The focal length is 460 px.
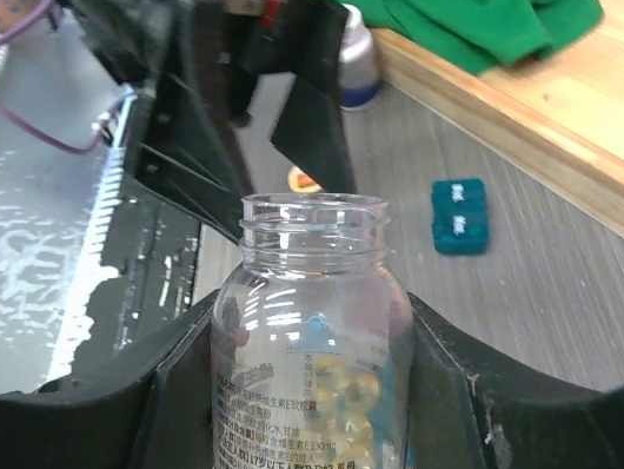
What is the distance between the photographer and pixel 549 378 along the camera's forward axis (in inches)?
3.03

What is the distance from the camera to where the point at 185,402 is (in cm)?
9.7

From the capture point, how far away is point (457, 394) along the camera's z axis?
7.9cm

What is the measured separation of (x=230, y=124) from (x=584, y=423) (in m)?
0.202

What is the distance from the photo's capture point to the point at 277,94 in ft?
1.668

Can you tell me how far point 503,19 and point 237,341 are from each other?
1.435ft

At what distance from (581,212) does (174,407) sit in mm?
347

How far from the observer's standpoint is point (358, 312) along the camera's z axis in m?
0.102

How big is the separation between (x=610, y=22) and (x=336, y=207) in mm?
462

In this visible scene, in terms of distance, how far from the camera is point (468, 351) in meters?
0.091

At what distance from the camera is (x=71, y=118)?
59.2 centimetres

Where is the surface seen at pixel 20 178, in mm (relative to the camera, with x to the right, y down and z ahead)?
(-347, -67, 554)

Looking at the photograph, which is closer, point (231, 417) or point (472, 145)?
point (231, 417)

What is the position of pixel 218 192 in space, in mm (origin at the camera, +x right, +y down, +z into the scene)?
(-47, -21, 233)

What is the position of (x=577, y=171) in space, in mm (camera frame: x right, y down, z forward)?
(188, -44, 322)

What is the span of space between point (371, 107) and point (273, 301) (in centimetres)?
39.0

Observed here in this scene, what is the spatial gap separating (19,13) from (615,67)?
812 millimetres

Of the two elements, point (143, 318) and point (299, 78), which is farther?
point (143, 318)

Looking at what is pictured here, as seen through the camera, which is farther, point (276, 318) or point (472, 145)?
point (472, 145)

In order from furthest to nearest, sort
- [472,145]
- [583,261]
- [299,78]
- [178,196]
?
[472,145], [583,261], [299,78], [178,196]

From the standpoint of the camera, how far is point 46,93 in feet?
2.097

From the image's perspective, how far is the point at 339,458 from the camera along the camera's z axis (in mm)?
98

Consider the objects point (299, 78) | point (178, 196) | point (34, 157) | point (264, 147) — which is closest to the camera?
point (178, 196)
